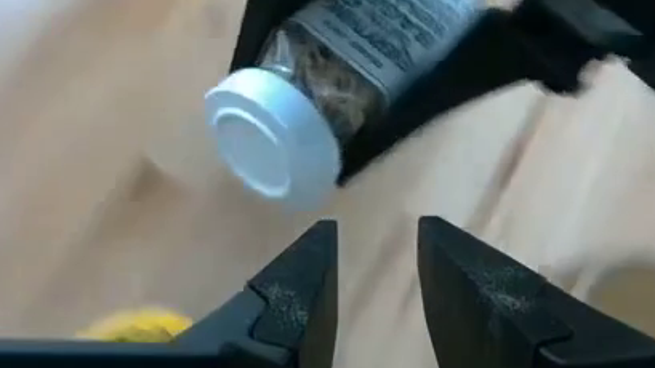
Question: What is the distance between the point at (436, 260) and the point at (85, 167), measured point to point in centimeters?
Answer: 23.6 centimeters

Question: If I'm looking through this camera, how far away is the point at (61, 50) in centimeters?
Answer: 29.1 centimeters

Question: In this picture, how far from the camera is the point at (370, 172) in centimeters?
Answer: 29.3 centimeters

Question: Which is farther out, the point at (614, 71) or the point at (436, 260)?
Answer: the point at (614, 71)

